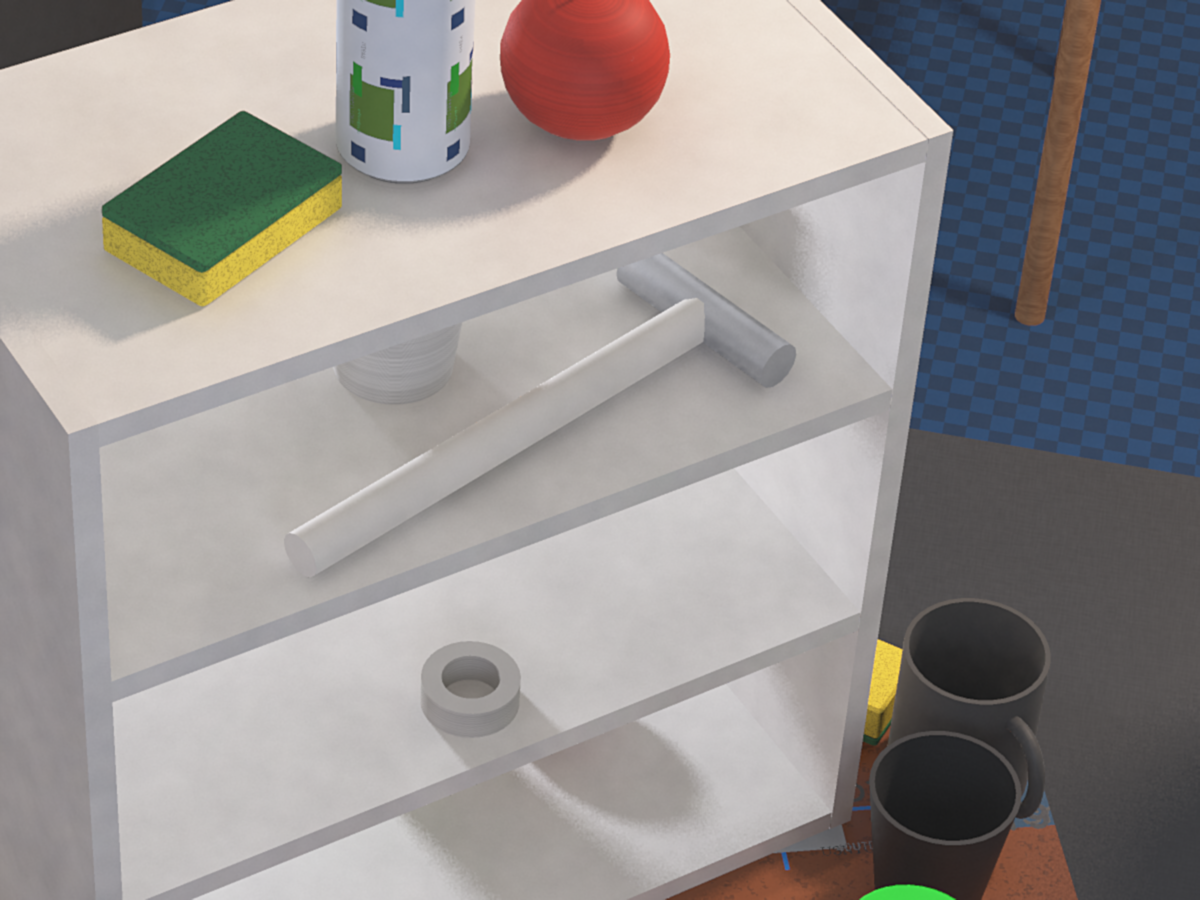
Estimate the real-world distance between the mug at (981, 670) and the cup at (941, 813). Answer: Approximately 11 cm.
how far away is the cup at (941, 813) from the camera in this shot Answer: Approximately 220 cm.
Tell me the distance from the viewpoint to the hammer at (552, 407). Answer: Approximately 194 cm.
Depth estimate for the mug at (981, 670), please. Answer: Approximately 227 cm.
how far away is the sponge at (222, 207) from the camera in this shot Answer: Approximately 177 cm.
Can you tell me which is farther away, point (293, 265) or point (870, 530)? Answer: Point (870, 530).
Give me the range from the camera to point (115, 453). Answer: Approximately 193 cm.
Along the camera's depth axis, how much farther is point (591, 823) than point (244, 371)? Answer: Approximately 48 cm.
